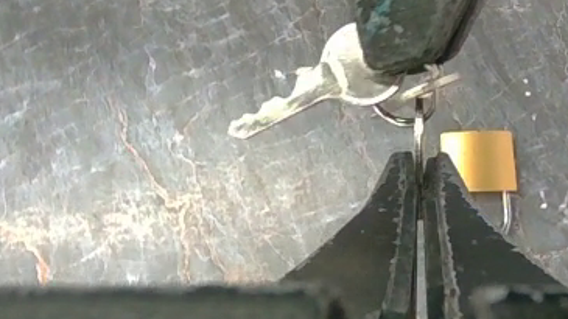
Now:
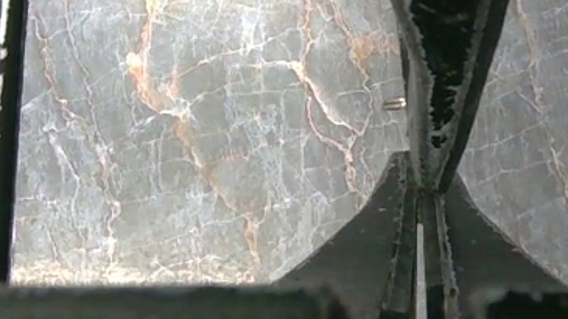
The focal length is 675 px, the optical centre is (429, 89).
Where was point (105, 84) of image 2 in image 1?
out of view
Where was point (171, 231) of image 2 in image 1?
out of view
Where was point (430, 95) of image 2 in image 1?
moved
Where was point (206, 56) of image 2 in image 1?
hidden
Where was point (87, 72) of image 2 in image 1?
out of view
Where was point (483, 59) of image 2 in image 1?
moved
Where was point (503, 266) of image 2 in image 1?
on the gripper
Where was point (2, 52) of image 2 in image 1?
out of view
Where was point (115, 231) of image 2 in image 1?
out of view
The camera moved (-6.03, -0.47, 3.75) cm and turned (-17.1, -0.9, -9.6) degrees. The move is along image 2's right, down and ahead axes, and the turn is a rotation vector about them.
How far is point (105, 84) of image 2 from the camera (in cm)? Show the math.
Same point in image 1: out of view, so can't triangulate
Depth by eye ~ 27.1 cm
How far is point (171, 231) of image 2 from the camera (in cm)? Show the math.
Same point in image 1: out of view, so can't triangulate
Depth by eye ~ 27.0 cm
